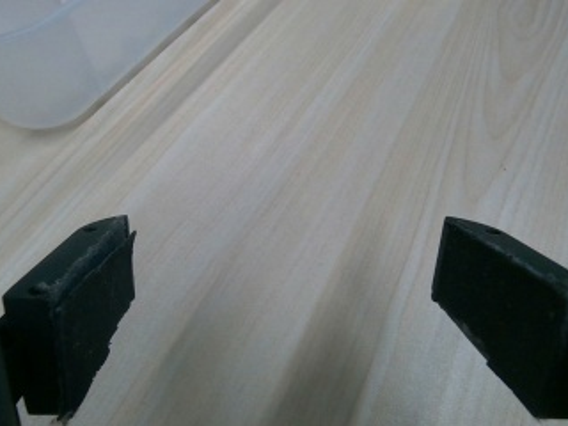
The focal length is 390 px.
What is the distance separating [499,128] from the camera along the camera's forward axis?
182mm

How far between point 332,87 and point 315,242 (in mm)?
84

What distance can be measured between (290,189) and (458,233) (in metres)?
0.08

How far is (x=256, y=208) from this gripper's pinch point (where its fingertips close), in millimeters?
38

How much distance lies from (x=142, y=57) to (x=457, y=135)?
0.15 metres

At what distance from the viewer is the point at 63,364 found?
0.06 metres

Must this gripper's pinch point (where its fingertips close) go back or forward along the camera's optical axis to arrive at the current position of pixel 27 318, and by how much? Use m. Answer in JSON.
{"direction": "back", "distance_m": 0.055}

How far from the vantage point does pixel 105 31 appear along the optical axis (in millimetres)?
144

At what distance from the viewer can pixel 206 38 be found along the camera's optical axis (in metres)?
0.20

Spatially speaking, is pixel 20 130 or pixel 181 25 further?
pixel 181 25

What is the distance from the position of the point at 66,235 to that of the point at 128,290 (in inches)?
2.49

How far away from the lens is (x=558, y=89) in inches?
7.86

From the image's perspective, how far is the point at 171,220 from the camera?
0.468 ft

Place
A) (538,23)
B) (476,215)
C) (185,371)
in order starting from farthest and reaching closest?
(538,23), (476,215), (185,371)

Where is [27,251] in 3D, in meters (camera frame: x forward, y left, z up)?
(0.130, 0.092, -0.014)

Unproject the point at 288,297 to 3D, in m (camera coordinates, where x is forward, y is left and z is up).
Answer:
(0.132, -0.001, -0.029)

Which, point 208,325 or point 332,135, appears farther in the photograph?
point 332,135

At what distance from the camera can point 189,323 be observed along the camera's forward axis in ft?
0.41

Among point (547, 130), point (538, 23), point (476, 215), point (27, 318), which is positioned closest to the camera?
point (27, 318)

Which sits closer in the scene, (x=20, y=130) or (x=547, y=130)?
(x=20, y=130)

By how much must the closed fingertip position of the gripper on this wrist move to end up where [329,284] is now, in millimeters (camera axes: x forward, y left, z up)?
(22, -16, -17)

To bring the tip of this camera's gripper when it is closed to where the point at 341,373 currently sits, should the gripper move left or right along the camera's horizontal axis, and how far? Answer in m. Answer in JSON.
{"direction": "right", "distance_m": 0.018}

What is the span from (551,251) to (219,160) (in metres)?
0.13

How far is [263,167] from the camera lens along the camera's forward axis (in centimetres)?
15.9

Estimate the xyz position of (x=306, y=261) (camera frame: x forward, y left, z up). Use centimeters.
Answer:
(14.0, -0.8, -1.8)

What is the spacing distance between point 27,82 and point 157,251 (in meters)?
0.07

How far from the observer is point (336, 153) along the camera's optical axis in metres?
0.17
